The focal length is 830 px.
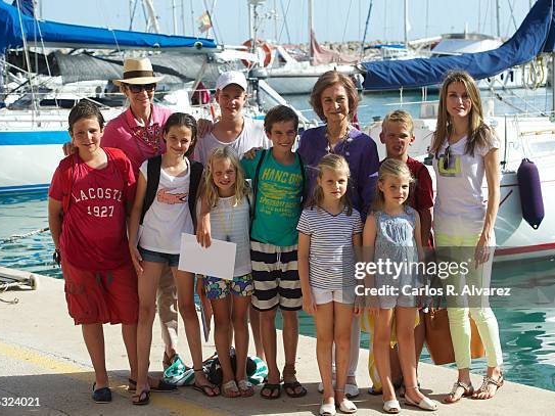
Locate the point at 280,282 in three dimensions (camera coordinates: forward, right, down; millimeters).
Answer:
(4785, 18, 431)

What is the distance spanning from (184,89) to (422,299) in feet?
67.3

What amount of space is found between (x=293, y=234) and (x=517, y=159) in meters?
7.15

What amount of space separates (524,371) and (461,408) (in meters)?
3.28

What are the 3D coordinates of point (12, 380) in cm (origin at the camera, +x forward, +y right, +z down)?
(521, -166, 108)

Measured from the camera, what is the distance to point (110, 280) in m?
4.87

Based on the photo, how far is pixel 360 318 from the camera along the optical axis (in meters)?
4.89

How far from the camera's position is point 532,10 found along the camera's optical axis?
45.5 ft

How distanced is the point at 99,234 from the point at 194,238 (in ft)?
1.78

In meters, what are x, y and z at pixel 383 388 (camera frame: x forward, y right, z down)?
(4.63, 0.60, 1.01)

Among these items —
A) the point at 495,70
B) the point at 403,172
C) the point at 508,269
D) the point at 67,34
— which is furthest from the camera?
the point at 67,34

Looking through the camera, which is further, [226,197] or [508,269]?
[508,269]

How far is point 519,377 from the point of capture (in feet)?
24.5

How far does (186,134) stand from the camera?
4.79 m

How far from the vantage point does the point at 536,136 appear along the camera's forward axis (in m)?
12.2

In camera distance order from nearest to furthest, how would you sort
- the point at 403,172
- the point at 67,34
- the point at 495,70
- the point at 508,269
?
the point at 403,172, the point at 508,269, the point at 495,70, the point at 67,34

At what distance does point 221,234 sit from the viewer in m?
4.83

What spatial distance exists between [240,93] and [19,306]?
3289 millimetres

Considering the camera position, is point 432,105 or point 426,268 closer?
point 426,268

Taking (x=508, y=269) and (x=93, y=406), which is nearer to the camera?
(x=93, y=406)

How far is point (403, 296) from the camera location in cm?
459

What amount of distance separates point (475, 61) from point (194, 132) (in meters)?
9.83

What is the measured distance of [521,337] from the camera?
8.72 meters
